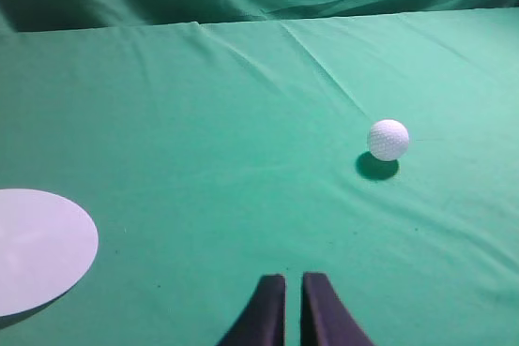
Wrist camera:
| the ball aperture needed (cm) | 3.9 |
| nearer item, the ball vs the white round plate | white round plate |
